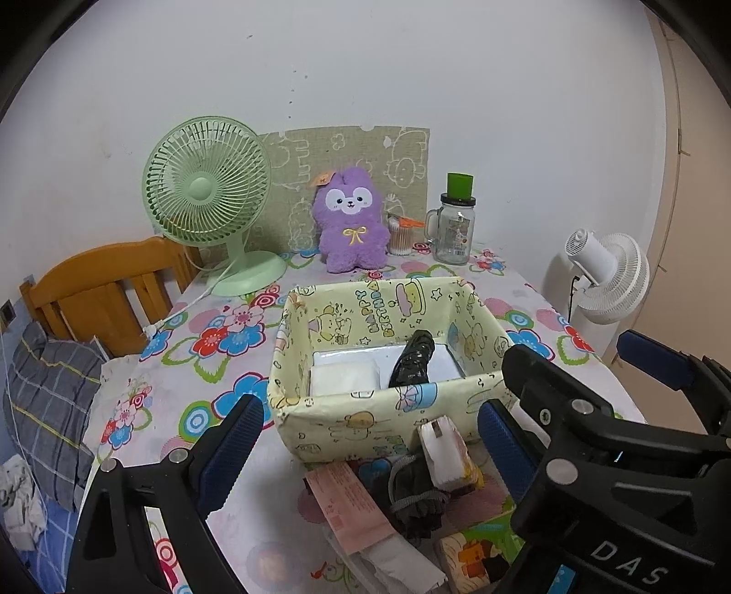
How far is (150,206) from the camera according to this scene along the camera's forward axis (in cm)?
32.0

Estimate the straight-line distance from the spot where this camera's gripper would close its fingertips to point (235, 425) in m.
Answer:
0.06

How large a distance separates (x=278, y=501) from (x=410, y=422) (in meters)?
0.14

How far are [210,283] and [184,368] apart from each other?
0.23 meters

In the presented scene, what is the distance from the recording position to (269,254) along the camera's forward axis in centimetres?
57.3

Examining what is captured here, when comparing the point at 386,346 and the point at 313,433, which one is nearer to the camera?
the point at 313,433

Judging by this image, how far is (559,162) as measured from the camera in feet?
1.86

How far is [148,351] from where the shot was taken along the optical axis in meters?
0.35

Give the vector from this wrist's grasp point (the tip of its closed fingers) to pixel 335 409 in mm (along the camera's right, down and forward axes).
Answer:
(-21, 22, 42)

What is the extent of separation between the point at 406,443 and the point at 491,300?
0.32 meters

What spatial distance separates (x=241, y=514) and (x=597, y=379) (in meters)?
0.45

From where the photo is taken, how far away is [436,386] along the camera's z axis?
0.18m

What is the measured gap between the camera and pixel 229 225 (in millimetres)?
392

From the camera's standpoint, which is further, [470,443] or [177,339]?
[177,339]

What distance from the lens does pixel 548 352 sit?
34.1 centimetres

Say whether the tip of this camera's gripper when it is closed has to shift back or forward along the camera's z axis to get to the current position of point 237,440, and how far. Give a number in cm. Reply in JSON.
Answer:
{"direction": "back", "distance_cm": 4.4}

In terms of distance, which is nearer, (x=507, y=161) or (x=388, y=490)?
(x=388, y=490)

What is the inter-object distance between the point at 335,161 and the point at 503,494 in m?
0.63

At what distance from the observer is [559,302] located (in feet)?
2.81

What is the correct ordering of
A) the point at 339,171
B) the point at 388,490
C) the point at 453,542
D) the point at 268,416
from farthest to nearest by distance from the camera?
1. the point at 339,171
2. the point at 268,416
3. the point at 388,490
4. the point at 453,542

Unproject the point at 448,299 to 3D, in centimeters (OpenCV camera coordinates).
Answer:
(9.3, -2.4, 31.8)

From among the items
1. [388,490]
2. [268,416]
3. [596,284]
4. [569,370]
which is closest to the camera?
[388,490]

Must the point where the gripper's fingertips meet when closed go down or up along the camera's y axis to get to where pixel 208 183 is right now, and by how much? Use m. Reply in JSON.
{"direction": "up", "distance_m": 0.231}

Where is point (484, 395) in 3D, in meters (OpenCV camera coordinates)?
(0.085, 0.056, 0.191)

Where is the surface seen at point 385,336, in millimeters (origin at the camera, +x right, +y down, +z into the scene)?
(20, 20, 331)

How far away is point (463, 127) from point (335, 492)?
2.323 feet

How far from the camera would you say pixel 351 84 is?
436mm
